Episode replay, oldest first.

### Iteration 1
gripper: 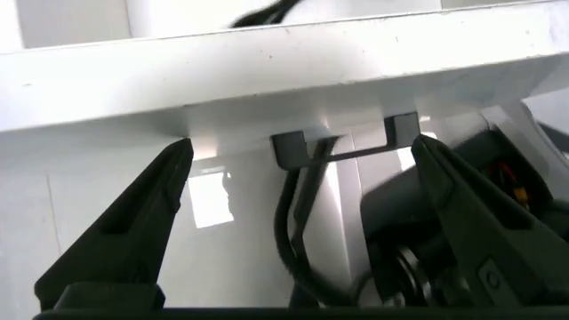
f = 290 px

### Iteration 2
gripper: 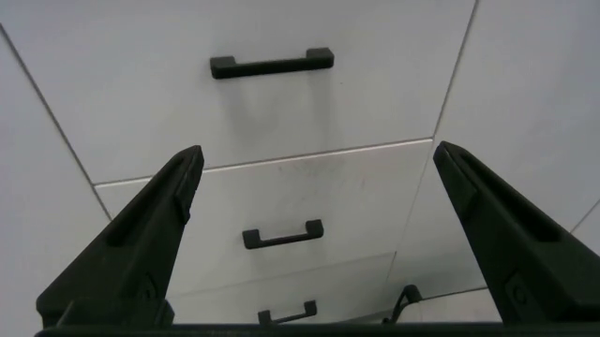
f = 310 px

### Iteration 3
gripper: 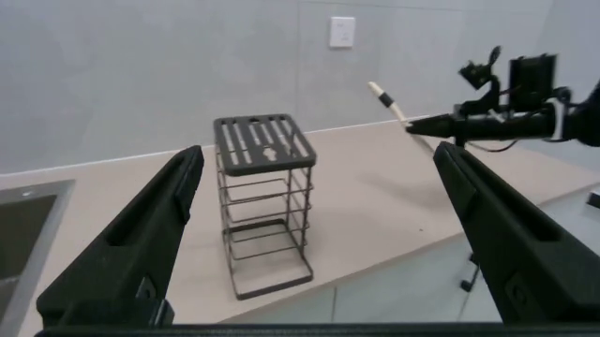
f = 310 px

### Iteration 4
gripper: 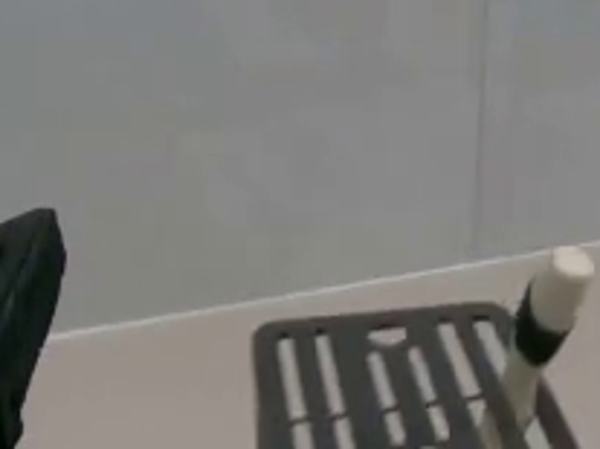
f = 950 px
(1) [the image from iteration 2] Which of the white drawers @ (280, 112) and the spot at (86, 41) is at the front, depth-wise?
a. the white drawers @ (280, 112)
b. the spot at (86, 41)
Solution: b
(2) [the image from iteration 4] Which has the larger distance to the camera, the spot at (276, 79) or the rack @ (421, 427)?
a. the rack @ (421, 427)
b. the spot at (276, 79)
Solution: b
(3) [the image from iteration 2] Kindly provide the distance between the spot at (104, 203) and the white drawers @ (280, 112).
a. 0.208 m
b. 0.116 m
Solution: a
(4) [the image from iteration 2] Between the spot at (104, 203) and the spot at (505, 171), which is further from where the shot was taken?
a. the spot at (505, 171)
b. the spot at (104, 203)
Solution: a
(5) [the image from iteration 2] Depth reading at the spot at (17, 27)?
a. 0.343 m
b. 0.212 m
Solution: b
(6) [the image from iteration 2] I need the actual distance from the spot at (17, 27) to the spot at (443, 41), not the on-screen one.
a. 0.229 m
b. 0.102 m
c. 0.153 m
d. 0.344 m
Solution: d
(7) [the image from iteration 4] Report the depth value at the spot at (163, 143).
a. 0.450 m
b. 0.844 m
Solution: b
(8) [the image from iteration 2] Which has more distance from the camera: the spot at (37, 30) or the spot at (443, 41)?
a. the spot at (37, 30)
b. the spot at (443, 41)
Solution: b
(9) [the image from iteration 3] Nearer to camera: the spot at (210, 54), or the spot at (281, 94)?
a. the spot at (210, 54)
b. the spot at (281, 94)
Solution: a
